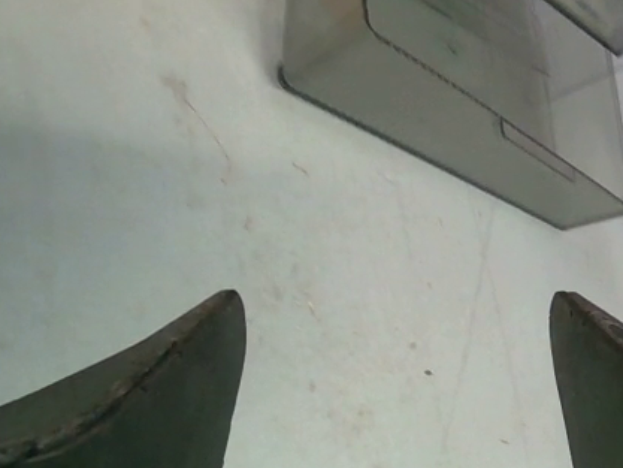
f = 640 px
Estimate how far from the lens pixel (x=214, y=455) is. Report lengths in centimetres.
roughly 13 centimetres
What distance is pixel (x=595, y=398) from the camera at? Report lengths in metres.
roughly 0.11 metres
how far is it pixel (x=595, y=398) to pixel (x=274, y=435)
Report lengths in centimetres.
roughly 13 centimetres
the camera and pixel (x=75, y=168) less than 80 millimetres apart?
no
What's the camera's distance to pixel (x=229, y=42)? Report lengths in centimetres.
roughly 25 centimetres
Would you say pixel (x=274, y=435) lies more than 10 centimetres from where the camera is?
yes
